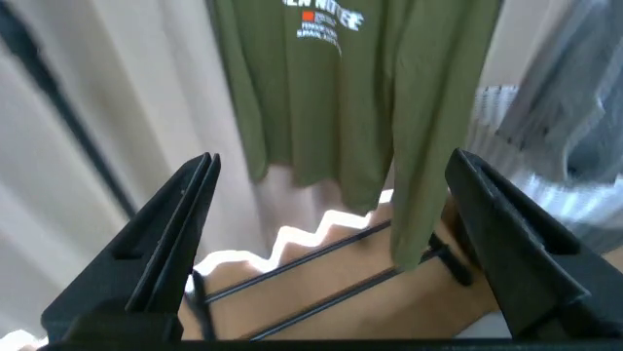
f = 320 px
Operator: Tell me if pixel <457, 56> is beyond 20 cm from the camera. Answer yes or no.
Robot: Yes
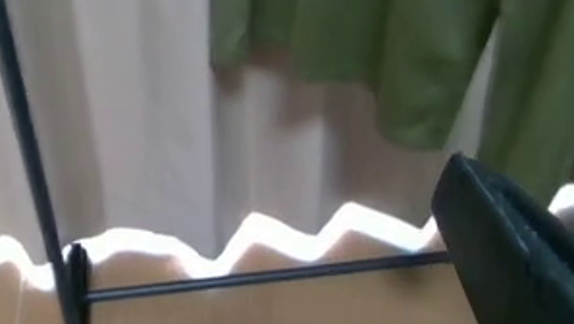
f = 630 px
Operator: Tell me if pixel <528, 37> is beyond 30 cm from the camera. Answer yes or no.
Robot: Yes
